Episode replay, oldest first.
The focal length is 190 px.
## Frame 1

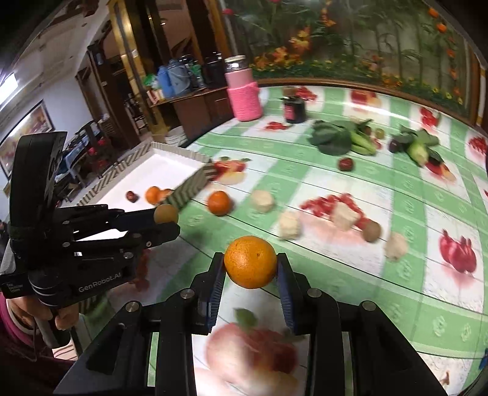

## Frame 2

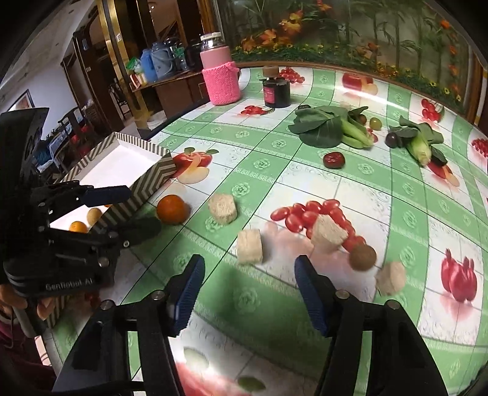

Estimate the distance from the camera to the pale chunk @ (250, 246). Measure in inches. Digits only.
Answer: 5.4
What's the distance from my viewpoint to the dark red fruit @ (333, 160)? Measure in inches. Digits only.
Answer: 8.0
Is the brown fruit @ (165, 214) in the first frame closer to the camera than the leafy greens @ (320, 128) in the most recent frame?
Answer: Yes
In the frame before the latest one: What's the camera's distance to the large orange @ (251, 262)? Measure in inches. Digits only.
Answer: 4.0
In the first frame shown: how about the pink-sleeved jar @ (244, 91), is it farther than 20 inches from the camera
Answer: No
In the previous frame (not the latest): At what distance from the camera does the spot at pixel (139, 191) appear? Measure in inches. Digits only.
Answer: 12.5
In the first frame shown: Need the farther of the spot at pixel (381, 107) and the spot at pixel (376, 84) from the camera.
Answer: spot at pixel (376, 84)
